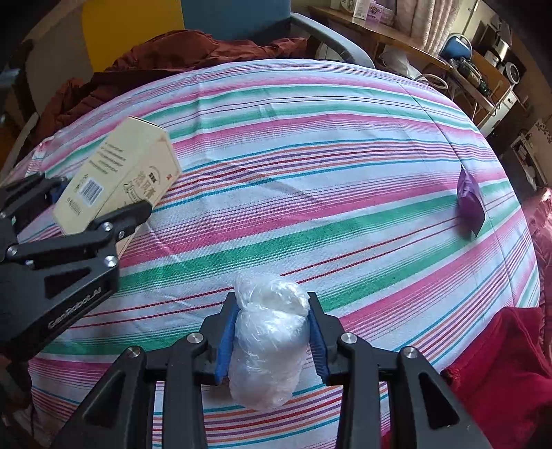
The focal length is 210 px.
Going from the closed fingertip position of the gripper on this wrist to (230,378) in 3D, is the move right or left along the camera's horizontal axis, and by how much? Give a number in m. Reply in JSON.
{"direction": "left", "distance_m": 0.022}

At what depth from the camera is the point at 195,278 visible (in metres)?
0.133

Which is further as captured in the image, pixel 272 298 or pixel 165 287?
pixel 165 287

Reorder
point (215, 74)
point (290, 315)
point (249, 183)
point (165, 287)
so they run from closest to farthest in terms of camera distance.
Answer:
point (290, 315) → point (165, 287) → point (249, 183) → point (215, 74)

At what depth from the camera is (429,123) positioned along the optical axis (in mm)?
210

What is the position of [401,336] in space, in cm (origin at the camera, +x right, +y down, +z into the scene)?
(9.4, 6.9, 12.1)

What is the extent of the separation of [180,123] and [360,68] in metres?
0.306

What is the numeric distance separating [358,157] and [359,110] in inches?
3.30

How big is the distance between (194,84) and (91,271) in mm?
255

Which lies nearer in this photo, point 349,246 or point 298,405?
point 298,405

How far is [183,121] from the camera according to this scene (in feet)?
0.594

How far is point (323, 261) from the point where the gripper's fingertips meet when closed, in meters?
0.042

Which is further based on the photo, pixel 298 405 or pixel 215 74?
pixel 215 74

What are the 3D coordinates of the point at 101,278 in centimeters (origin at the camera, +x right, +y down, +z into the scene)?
(-7.6, 1.7, 7.1)

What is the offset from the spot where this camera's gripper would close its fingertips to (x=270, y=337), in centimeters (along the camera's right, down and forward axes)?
(-0.1, 0.6, -4.2)

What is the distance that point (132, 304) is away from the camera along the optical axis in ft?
0.403

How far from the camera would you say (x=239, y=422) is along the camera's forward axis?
99mm

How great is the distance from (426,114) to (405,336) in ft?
1.046

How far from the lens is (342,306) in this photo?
0.129 meters

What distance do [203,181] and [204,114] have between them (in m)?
0.089

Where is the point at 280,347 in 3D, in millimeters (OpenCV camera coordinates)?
(4, 48, 87)

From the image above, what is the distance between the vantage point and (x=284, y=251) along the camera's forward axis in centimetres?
14.1

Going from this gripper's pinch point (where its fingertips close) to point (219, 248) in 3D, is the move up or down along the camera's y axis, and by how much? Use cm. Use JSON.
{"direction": "up", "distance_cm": 3.2}

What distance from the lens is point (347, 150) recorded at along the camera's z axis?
0.574 ft

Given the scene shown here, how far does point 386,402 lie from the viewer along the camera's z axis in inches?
4.11

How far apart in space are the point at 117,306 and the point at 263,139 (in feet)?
0.597

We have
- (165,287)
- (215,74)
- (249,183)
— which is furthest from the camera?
(215,74)
